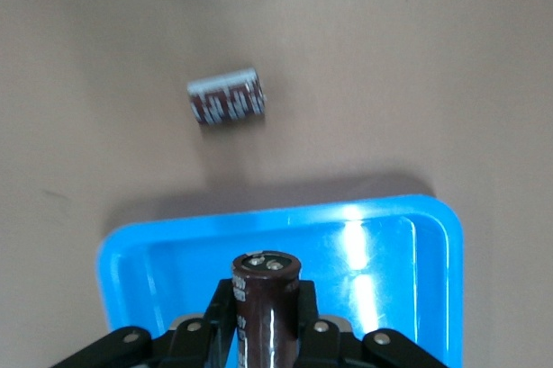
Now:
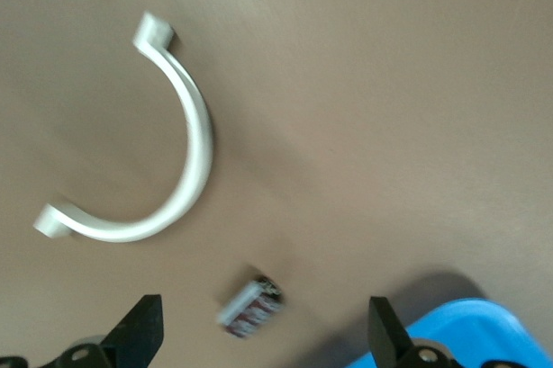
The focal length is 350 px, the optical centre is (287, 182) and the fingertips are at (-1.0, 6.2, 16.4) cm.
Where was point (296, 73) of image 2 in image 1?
out of view
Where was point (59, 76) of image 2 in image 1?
out of view
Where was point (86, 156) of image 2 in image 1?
out of view
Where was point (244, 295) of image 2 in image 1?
[235, 76]
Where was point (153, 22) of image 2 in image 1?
out of view
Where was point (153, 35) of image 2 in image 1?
out of view
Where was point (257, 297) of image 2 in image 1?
[248, 83]
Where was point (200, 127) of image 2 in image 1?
out of view
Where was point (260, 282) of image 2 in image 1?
[256, 75]
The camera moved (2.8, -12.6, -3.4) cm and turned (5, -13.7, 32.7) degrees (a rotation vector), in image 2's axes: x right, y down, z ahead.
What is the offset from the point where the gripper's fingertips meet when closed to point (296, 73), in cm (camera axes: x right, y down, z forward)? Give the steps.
Same point in image 1: out of view, so can't triangulate
Estimated depth ≈ 26.4 cm
Right of the camera = (x - centre x) · depth / focal length = (296 - 287) · 26.4 / 350 = 0.7 cm
Down from the camera = (y - centre y) · depth / focal length = (73 - 182) · 26.4 / 350 = -8.2 cm
Offset = (right, down, depth) - fingertips = (0.7, -8.2, 26.4) - (-1.0, 6.2, 16.4) = (1.7, -14.4, 10.0) cm
Between the fingers? no
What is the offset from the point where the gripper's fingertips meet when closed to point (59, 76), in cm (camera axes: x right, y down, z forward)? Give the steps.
Same point in image 1: out of view, so can't triangulate
Estimated depth ≈ 28.9 cm
Right of the camera ≈ -19.0 cm
Down from the camera ≈ -8.9 cm
Offset = (right, down, depth) - fingertips = (-19.0, -8.9, 28.9) - (-1.0, 6.2, 16.4) = (-18.0, -15.1, 12.5) cm
Between the fingers? no
